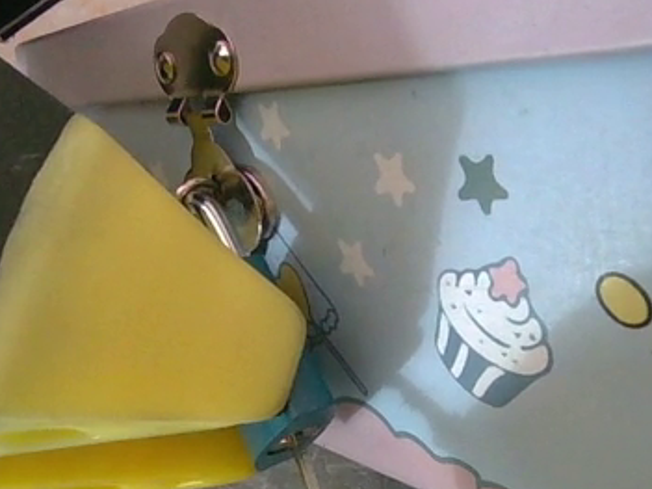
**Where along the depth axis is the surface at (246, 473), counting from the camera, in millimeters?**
approx. 111 millimeters

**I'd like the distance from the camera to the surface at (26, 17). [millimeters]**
approx. 151 millimeters

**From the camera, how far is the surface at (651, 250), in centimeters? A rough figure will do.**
approx. 7 centimeters

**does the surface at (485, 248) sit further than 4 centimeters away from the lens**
yes

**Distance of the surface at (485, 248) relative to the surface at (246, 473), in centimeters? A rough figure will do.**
approx. 5 centimeters

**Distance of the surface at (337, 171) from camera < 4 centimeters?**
no

